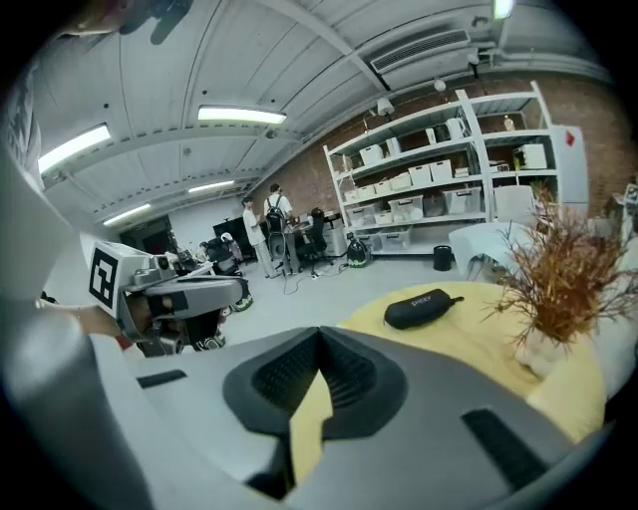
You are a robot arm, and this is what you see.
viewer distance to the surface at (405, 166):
1.95 m
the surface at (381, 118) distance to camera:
1.83 m
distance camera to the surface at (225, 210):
4.52 m
